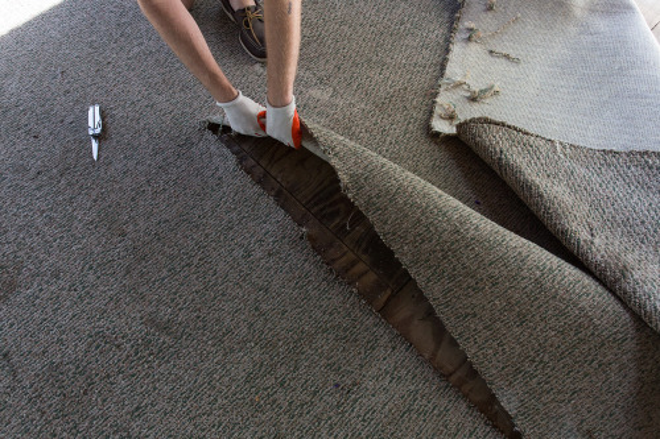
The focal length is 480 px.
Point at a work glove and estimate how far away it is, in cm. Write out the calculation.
Pixel: (281, 123)
Endpoints: (267, 108), (300, 140)
Span in the image = sqrt((300 - 267)^2 + (140 - 108)^2) = 46 px
Actual span: about 12.0 cm
Depth = focal length * actual span / span in the image = 480 * 12.0 / 46 = 125.2 cm
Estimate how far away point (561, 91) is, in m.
1.43
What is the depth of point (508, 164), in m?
1.19
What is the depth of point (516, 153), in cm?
119.6
